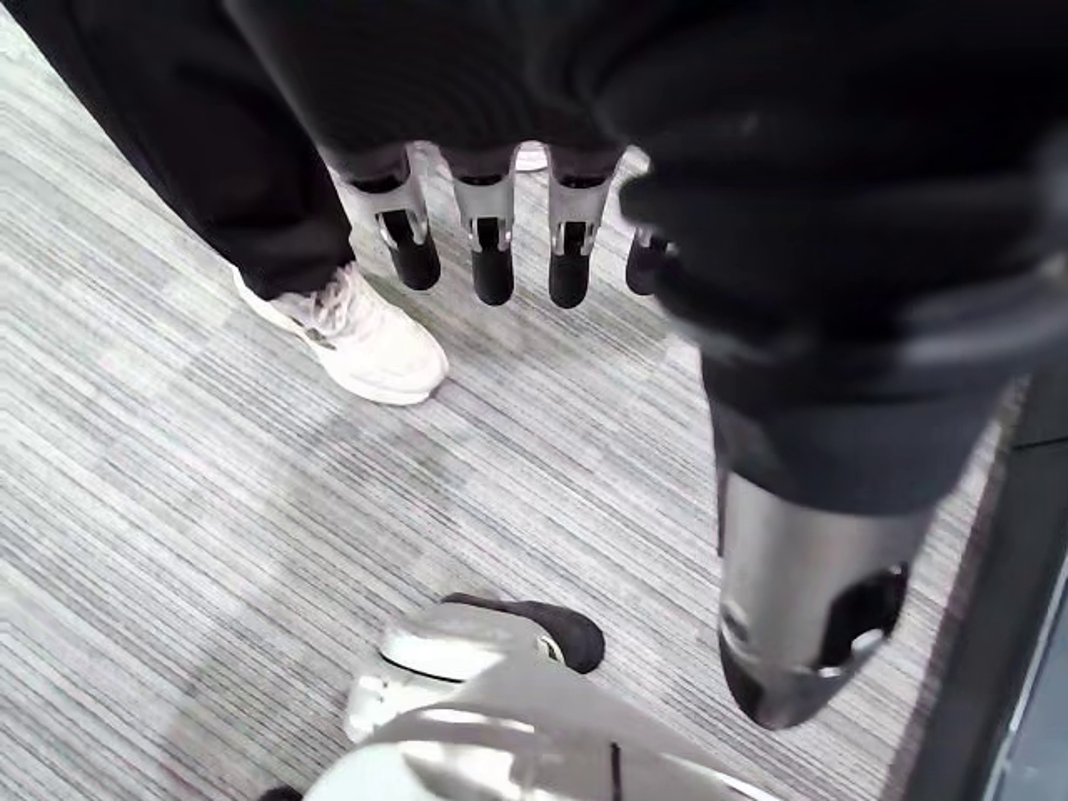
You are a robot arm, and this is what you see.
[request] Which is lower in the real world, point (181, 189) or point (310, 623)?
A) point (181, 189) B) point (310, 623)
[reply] B
